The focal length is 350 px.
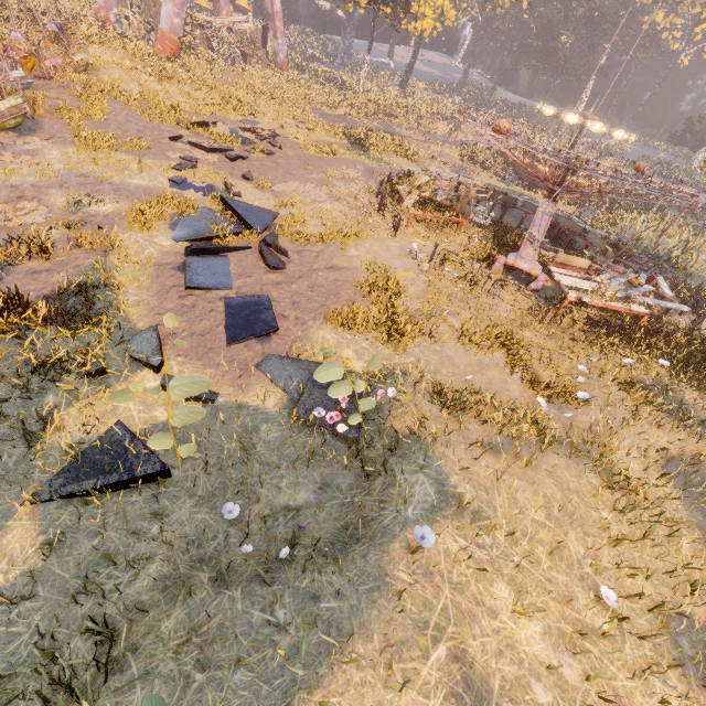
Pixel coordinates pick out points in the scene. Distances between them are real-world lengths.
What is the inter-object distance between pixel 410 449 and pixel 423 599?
6.70ft

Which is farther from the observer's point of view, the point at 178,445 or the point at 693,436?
the point at 693,436

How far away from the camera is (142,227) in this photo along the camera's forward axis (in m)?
9.62

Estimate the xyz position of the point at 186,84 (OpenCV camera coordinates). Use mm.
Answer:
(-10949, -17716, 23281)

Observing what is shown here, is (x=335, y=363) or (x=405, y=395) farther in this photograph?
(x=405, y=395)

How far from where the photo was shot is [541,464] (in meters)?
5.82

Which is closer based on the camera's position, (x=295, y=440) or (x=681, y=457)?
(x=295, y=440)

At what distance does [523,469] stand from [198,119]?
67.7 feet

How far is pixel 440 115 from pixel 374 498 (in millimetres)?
52105

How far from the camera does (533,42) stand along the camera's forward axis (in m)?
57.8

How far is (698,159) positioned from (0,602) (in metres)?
75.2

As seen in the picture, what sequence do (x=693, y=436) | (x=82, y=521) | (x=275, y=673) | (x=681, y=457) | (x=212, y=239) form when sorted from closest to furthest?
1. (x=275, y=673)
2. (x=82, y=521)
3. (x=681, y=457)
4. (x=693, y=436)
5. (x=212, y=239)

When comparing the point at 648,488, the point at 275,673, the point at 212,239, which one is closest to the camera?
the point at 275,673

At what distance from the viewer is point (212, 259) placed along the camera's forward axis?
30.3ft

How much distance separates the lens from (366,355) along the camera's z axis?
316 inches

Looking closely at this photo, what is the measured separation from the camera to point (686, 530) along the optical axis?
19.3ft

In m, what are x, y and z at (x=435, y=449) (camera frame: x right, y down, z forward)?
(1.24, 1.46, 5.34)

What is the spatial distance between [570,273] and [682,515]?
346 inches

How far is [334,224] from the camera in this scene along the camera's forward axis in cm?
1228

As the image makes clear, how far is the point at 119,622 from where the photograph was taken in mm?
3676

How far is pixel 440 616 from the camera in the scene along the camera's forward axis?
3.61 meters

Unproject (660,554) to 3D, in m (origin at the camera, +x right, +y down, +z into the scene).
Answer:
(4.43, 2.90, 5.09)

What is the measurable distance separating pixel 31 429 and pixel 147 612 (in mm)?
3303
